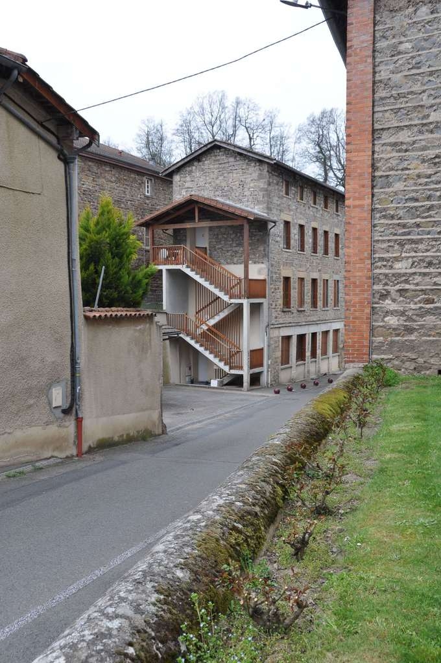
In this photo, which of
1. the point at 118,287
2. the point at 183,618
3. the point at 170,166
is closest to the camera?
the point at 183,618

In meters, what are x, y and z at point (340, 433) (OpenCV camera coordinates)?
(1.35, 1.15, 6.79)

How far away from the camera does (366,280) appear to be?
37.1ft

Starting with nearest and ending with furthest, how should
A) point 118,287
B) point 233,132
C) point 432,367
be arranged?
point 432,367, point 118,287, point 233,132

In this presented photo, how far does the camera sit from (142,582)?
2719 mm

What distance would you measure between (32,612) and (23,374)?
524 cm

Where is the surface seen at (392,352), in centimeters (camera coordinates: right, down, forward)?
(321, 39, 1129)

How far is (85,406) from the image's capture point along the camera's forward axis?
426 inches

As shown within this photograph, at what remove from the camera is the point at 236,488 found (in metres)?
4.05

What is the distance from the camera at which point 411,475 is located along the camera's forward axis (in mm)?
4969

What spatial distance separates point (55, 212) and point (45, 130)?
1303 mm

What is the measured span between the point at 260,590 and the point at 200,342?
23.5 m

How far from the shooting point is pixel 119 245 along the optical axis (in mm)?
20062

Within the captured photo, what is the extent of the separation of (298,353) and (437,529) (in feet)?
93.1

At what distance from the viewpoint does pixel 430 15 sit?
10.7m

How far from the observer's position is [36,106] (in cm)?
953

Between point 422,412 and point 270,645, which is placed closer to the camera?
point 270,645

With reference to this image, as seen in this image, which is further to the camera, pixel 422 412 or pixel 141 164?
pixel 141 164

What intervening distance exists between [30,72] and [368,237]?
638 cm

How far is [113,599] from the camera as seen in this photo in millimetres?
2568

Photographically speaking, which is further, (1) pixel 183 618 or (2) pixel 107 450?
(2) pixel 107 450

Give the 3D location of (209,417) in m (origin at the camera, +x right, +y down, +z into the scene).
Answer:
(-0.31, 2.53, 17.73)

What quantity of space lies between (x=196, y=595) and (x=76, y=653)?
67 centimetres
